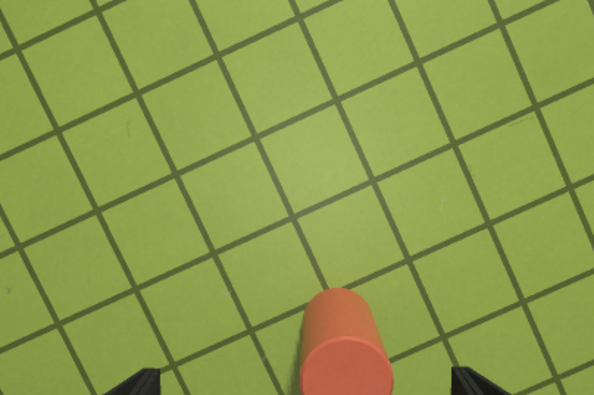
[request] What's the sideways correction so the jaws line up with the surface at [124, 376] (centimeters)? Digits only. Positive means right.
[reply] -6.2
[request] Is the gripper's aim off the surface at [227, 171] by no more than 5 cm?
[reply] No
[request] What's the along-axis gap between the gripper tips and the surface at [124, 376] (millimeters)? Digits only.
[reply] 29
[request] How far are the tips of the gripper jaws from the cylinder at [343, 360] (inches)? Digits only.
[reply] 1.2
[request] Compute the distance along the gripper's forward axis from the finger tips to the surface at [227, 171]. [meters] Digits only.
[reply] 0.030
